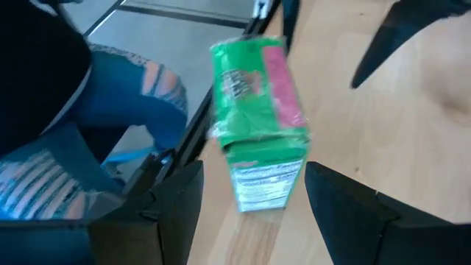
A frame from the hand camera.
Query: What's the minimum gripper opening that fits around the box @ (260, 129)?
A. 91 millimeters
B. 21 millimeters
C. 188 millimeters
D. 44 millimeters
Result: D.
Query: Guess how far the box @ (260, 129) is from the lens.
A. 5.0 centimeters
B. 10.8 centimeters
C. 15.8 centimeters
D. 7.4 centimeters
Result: B.
